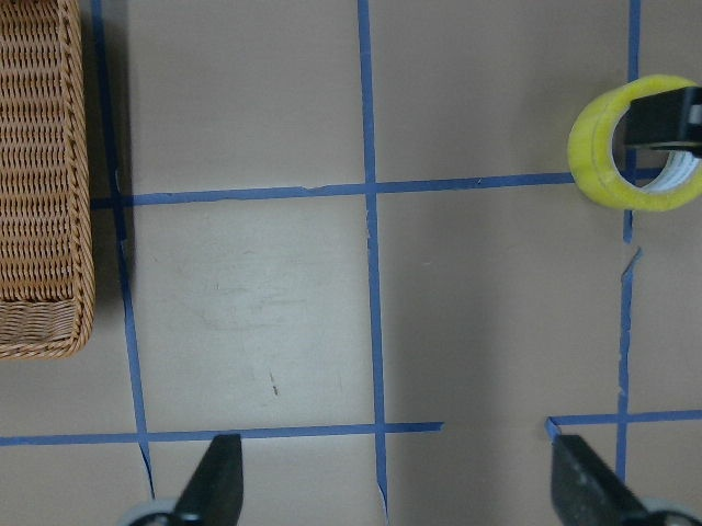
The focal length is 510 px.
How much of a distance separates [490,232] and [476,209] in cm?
2.6

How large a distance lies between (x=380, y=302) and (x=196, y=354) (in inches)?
7.40

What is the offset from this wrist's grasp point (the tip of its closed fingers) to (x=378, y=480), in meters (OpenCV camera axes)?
(0.012, 0.165, 0.357)

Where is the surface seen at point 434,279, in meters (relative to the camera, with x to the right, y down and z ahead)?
(0.076, 0.017, 0.487)

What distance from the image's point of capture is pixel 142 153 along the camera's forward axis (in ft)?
1.55

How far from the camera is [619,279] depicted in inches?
19.09

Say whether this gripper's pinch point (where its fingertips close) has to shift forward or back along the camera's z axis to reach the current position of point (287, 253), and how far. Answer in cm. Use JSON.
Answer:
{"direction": "forward", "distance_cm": 32.5}

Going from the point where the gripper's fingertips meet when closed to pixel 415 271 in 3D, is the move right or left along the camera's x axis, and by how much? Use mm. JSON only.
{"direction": "right", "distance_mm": 45}

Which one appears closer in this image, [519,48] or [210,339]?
[519,48]

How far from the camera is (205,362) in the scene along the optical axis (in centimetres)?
50.2

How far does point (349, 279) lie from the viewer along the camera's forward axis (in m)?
0.49

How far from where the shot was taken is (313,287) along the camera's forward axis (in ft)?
1.61

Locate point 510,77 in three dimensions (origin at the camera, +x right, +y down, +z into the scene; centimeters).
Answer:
(14.0, -16.8, 45.9)

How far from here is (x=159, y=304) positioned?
0.49 metres

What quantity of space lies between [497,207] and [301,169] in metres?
0.19

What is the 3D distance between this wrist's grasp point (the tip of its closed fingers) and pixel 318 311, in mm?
336

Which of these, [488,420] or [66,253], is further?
[488,420]

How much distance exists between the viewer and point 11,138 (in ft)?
1.50

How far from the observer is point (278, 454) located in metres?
0.52

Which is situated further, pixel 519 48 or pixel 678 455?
pixel 678 455

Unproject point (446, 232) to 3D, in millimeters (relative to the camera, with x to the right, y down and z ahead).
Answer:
(86, -28, 480)

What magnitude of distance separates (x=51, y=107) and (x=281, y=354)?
12.13 inches

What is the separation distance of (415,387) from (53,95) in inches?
16.97

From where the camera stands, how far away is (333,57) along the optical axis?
45.9 cm

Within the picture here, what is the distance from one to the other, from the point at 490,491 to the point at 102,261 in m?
0.45
